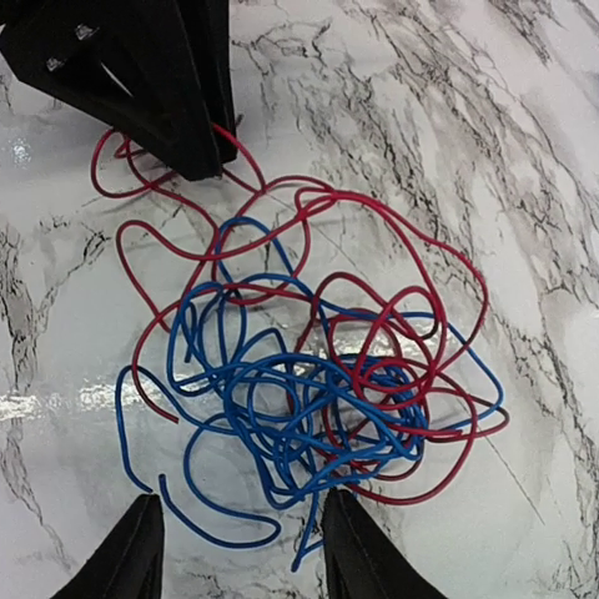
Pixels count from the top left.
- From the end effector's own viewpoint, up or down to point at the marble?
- In this camera frame, the fingers aim at the marble once they move up.
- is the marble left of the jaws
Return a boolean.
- False
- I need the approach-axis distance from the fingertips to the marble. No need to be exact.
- In the gripper's forward direction, the gap from the tips to the marble measures 0.13 m.
